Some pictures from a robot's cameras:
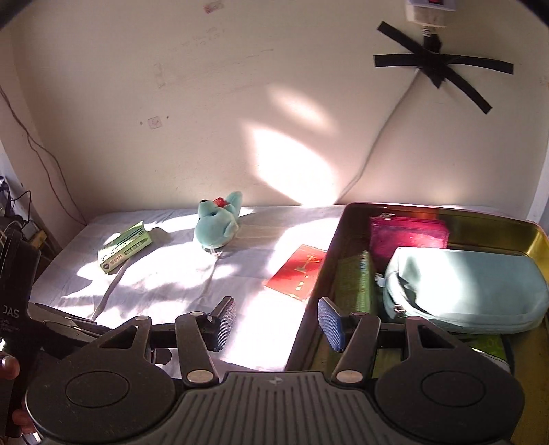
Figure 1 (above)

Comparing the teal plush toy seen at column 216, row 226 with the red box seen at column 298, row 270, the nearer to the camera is the red box.
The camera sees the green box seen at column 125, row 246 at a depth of 43.3 cm.
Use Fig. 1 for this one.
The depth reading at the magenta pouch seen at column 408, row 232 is 26.9 cm.
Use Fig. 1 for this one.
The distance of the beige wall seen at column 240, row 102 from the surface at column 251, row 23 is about 14.0 cm.
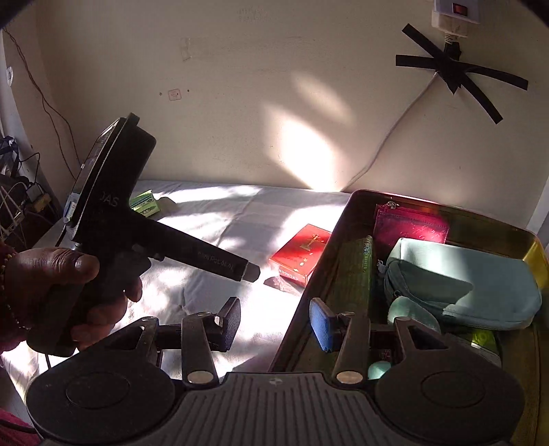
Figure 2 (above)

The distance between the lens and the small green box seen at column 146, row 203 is 45.6 cm.
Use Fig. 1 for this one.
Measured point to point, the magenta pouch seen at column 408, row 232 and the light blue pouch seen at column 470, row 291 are 10.1 cm apart.
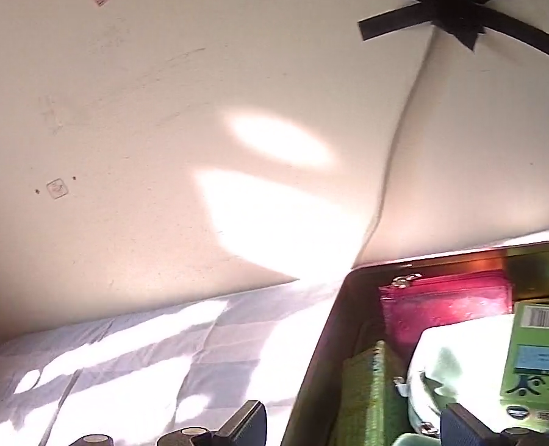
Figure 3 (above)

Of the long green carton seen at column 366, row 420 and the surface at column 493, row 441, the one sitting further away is the long green carton seen at column 366, row 420.
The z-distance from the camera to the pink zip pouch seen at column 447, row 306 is 30.8 cm.
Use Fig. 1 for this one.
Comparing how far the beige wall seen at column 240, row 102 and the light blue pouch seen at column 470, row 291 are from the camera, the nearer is the light blue pouch.
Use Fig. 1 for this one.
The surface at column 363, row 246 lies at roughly 31.5 cm from the camera.
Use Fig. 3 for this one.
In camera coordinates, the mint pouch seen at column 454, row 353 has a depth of 26.8 cm.
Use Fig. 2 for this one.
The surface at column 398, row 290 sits 22.7 cm from the camera.
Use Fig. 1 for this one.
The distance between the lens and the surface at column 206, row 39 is 30.3 cm.
